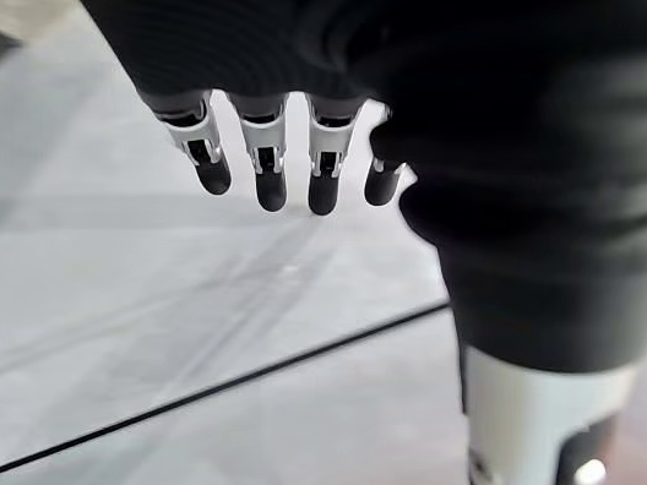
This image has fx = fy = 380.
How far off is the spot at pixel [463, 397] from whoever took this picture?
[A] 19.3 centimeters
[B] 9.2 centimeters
B
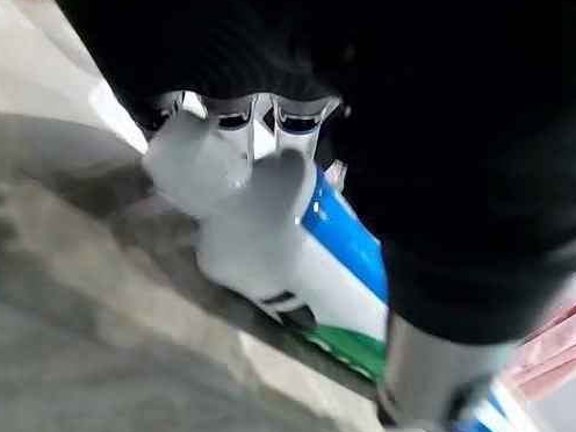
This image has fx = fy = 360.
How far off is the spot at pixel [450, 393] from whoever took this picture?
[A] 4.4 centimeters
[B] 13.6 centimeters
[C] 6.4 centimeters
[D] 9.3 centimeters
D
